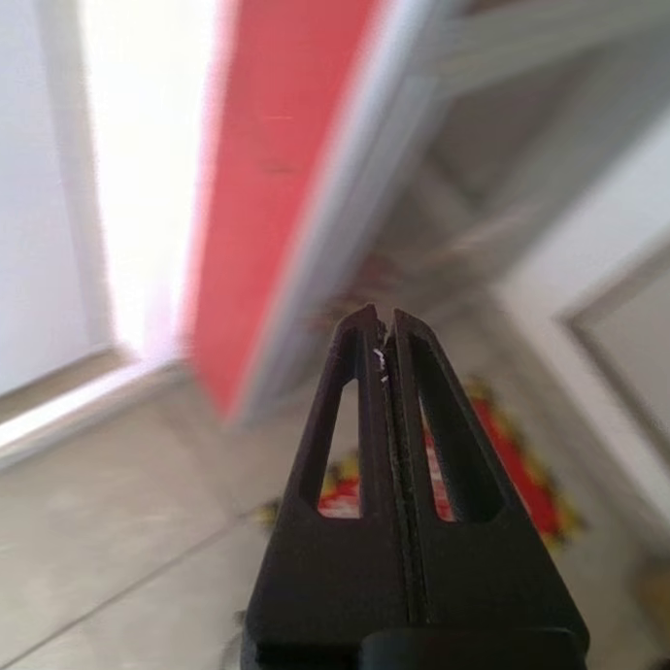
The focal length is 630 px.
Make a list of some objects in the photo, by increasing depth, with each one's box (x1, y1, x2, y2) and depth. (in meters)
red panel: [192, 0, 381, 415], 0.469 m
red yellow floor sign: [318, 378, 583, 550], 1.381 m

